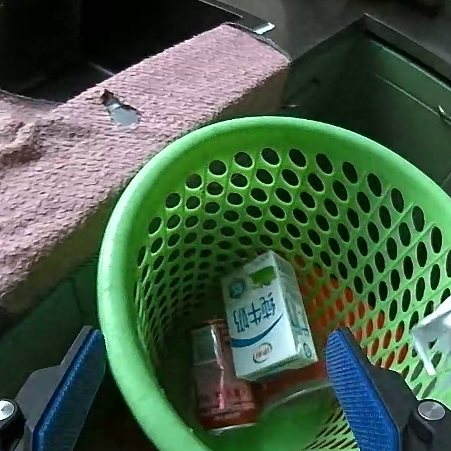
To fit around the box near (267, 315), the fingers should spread 73mm.
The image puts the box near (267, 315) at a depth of 338mm.
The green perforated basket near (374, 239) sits 323mm from the camera.
